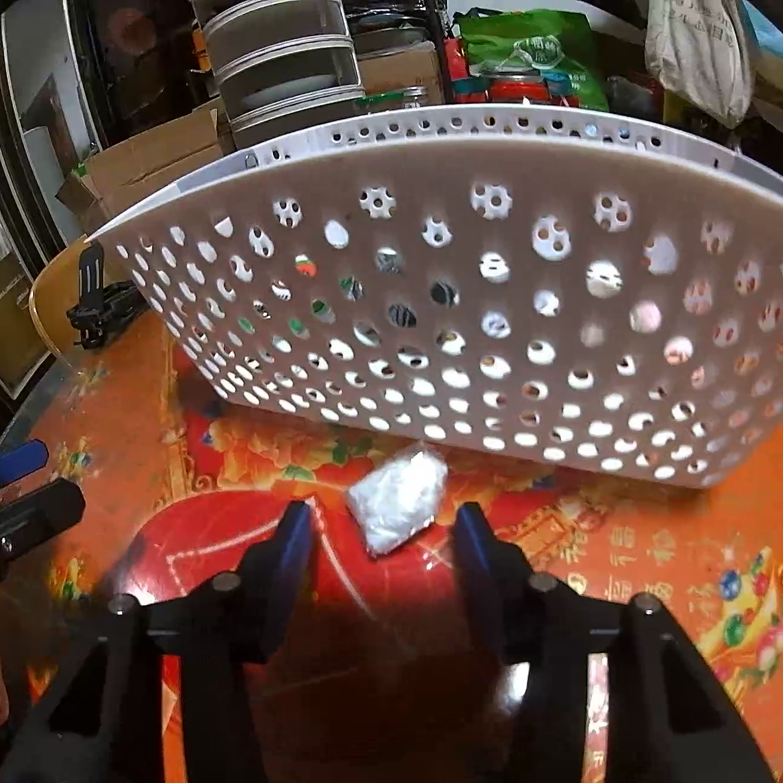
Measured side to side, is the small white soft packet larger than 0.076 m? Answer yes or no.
No.

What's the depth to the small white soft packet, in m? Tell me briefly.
Close to 0.121 m.

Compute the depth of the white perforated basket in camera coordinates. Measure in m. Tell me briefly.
Close to 0.074 m.

